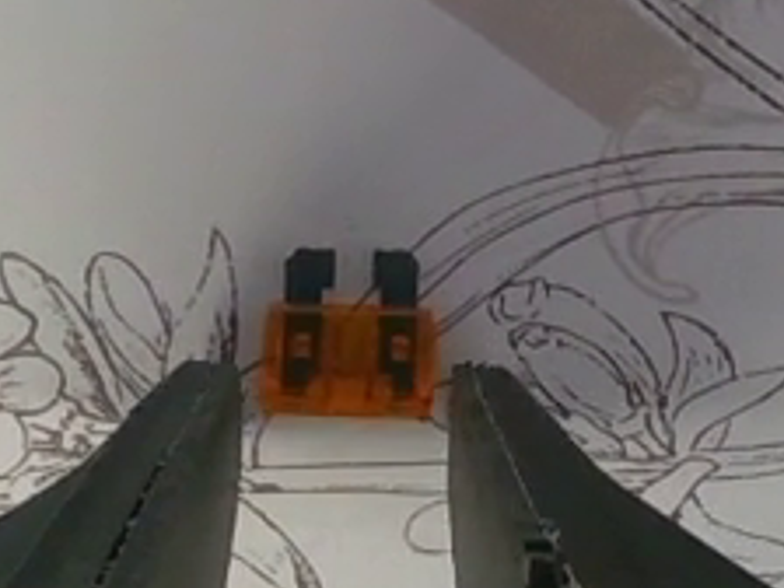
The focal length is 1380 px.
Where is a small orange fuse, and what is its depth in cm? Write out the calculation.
Position in the image: (337, 358)
Opposite edges: (267, 332), (435, 332)
Size in the image = 435 - 267 = 168 px
Physical size: about 1.8 cm
Depth = focal length * physical size / size in the image = 1380 * 1.8 / 168 = 14.8 cm
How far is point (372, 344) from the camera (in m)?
0.146
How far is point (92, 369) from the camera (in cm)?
15.1
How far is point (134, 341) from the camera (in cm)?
15.0
